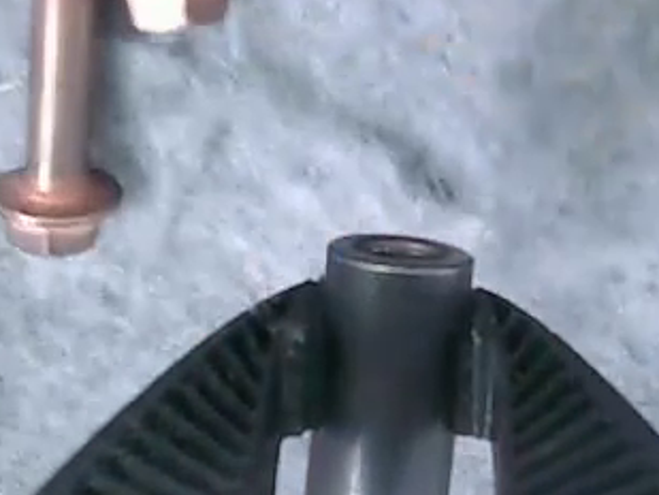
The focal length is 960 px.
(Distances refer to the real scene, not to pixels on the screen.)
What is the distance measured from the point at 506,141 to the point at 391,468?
62 millimetres

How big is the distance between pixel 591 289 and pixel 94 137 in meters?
0.091

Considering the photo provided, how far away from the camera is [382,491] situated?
12.2 cm

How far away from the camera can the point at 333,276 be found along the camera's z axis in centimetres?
12.3

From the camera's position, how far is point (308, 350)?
0.398 ft

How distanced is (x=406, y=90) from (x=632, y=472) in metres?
0.080

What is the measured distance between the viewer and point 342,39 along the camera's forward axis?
0.506 ft

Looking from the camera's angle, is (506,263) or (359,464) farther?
(506,263)

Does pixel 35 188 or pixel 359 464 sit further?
pixel 35 188

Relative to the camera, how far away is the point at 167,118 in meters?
0.166

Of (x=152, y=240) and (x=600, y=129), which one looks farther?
(x=152, y=240)

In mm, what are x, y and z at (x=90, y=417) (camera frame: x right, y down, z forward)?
(-46, 33, 201)

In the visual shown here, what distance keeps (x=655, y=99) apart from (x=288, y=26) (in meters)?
0.061

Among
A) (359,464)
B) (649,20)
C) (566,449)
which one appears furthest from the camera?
(649,20)

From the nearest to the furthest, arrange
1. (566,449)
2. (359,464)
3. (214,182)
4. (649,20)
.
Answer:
(566,449) < (359,464) < (649,20) < (214,182)

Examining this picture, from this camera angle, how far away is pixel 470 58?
0.152 metres

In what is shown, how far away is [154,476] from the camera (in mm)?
98

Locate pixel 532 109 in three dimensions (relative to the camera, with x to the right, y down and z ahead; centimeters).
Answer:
(3.3, -2.3, 15.5)

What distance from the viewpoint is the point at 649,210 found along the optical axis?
0.162 meters

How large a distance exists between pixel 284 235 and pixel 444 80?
0.041m

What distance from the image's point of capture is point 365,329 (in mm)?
120

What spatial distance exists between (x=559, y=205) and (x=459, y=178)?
18 millimetres

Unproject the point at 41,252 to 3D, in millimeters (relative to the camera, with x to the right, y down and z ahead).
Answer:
(-47, 1, 165)
